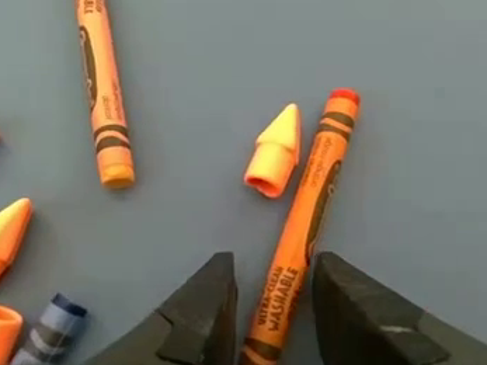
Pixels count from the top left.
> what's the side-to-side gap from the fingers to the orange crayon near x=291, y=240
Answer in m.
Right 0.004 m
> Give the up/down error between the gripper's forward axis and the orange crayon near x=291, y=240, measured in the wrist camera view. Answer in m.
Up 0.009 m
